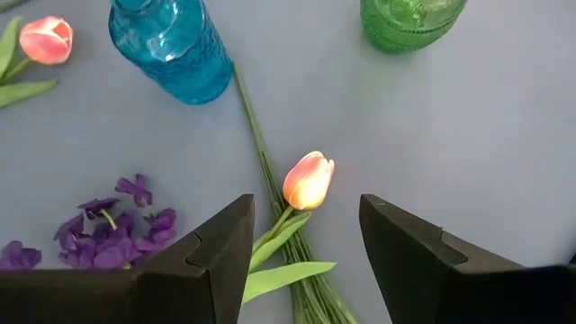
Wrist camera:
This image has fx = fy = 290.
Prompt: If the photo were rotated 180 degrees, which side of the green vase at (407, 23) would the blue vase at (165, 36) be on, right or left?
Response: Right

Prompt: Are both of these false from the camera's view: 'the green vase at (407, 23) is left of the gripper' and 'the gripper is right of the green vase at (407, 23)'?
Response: Yes

